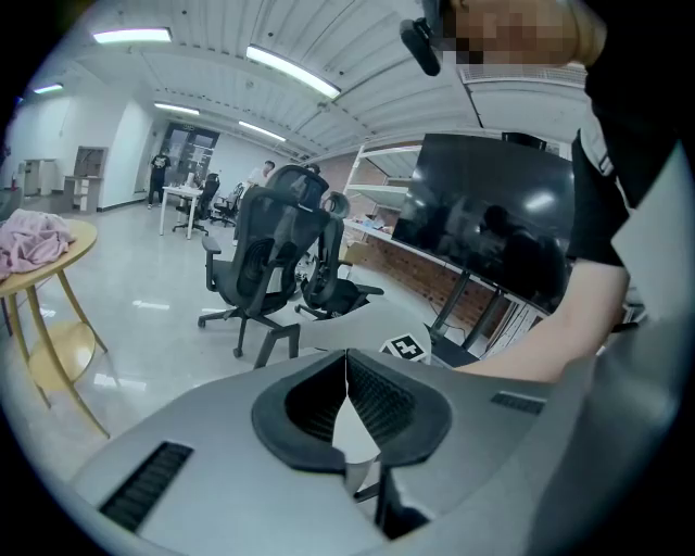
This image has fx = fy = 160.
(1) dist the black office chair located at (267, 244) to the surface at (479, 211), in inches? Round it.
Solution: 42in
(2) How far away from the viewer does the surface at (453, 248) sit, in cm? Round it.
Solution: 71cm
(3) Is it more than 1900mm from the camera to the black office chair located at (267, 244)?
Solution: No
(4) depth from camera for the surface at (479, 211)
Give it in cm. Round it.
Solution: 61cm
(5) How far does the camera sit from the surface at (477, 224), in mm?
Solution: 621mm
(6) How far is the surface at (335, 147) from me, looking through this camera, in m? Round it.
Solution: 3.67m
